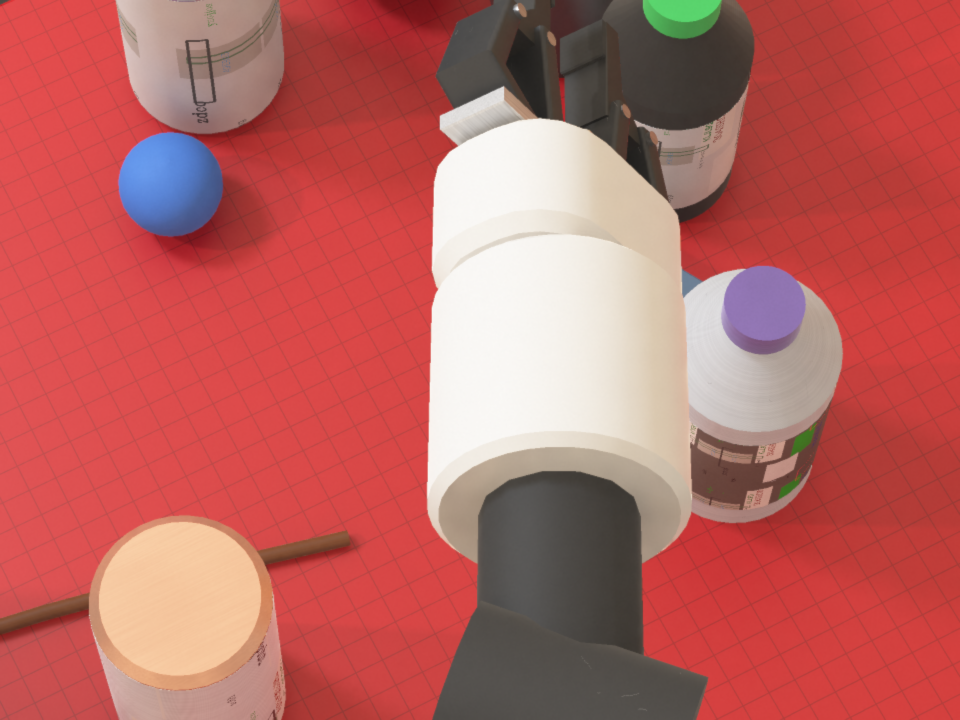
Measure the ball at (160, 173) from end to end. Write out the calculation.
Physical span ~ 4.2 cm
Edge pixels: (134, 147), (207, 221)
Apparent span = sqrt((207 - 134)**2 + (221 - 147)**2) = 104 px
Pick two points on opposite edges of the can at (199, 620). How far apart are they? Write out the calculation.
Physical span ~ 6.5 cm
Edge pixels: (94, 635), (274, 611)
Apparent span = sqrt((274 - 94)**2 + (635 - 611)**2) = 182 px
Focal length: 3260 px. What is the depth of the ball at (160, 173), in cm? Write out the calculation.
Depth = focal length * physical span / apparent span = 3260 * 4.2 / 104 = 131.7 cm
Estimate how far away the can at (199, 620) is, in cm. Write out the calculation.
Depth = focal length * physical span / apparent span = 3260 * 6.5 / 182 = 116.4 cm
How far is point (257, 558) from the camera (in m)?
1.175
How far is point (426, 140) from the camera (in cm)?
137.5
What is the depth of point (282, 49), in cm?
136.7
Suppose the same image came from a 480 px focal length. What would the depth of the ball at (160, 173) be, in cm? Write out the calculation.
Depth = focal length * physical span / apparent span = 480 * 4.2 / 104 = 19.4 cm
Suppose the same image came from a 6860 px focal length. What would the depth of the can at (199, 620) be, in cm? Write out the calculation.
Depth = focal length * physical span / apparent span = 6860 * 6.5 / 182 = 245.0 cm
